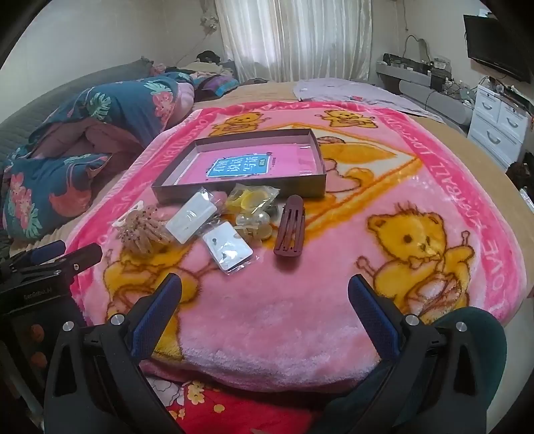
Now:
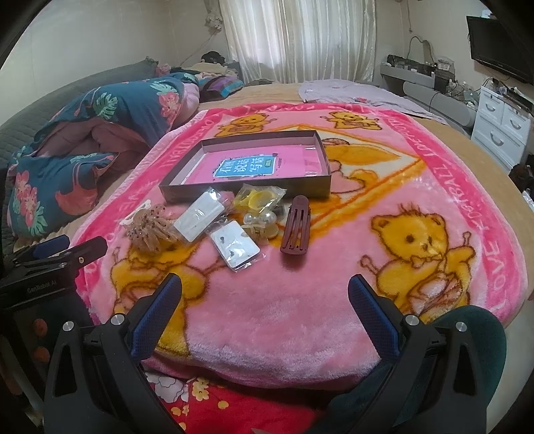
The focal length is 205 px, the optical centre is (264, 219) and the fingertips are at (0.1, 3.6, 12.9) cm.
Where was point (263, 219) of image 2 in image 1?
[256, 220]
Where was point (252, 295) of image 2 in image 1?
[245, 299]
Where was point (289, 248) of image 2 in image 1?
[283, 250]
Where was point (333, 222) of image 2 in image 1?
[327, 223]
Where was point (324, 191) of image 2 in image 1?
[319, 190]
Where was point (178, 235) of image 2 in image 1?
[170, 237]
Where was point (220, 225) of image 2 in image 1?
[212, 226]
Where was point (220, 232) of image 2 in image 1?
[212, 234]
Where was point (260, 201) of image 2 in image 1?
[252, 201]
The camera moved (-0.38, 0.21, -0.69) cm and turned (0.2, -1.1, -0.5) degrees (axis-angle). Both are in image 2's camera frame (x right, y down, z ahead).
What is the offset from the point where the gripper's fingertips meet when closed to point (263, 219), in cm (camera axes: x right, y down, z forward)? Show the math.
Same point in image 1: (256, 220)
Lens distortion: small
Without the rotation = (256, 220) rotated by (-0.2, 1.1, 0.5) degrees = (260, 221)
Parallax in x = 260 − 263 = -3 px, too small to triangulate
Depth ≈ 25.5 cm
Right of the camera = (x − centre x) × depth ÷ focal length = (263 − 264) × 25.5 ÷ 205 = -0.1 cm
Down from the camera = (y − centre y) × depth ÷ focal length = (219 − 219) × 25.5 ÷ 205 = 0.0 cm
Offset = (right, down, depth) − fingertips = (-0.1, 0.0, 25.5) − (0.1, 3.6, 12.9) = (-0.2, -3.6, 12.6) cm
Between the fingers? no
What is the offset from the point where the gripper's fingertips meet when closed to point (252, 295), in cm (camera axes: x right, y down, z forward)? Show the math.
Same point in image 1: (245, 299)
Lens distortion: small
Without the rotation = (245, 299) rotated by (-0.2, 1.1, 0.5) degrees = (248, 300)
Parallax in y = 300 − 295 = 5 px, too small to triangulate
Depth ≈ 21.4 cm
Right of the camera ≈ -1.3 cm
Down from the camera ≈ 8.4 cm
Offset = (right, down, depth) − fingertips = (-1.3, 8.4, 21.4) − (0.1, 3.6, 12.9) = (-1.4, 4.8, 8.5) cm
Between the fingers? no
